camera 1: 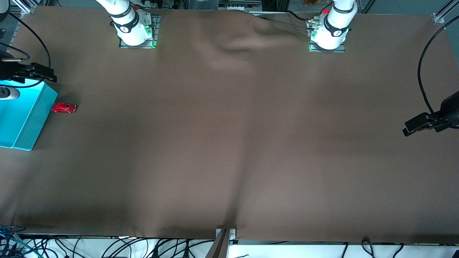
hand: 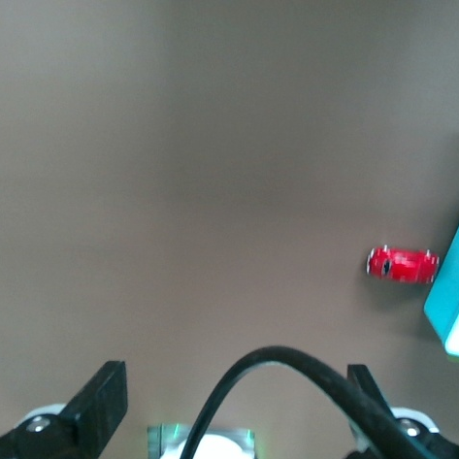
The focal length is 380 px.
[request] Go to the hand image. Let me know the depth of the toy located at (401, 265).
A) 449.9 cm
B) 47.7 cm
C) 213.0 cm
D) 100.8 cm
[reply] B
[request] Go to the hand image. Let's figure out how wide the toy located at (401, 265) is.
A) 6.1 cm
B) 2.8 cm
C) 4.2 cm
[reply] C
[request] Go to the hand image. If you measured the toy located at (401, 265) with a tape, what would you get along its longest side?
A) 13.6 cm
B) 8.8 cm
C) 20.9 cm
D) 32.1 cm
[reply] B
